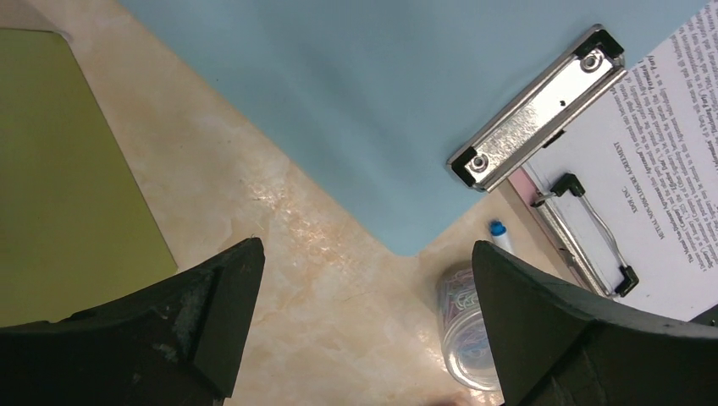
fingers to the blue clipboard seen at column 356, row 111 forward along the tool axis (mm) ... 85
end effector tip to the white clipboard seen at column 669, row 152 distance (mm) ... 189
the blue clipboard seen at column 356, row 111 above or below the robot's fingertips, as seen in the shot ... above
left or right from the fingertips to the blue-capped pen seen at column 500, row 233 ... right
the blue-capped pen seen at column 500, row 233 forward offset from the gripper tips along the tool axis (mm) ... 53
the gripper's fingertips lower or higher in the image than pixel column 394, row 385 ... higher
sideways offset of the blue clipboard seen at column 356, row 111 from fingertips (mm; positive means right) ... -5
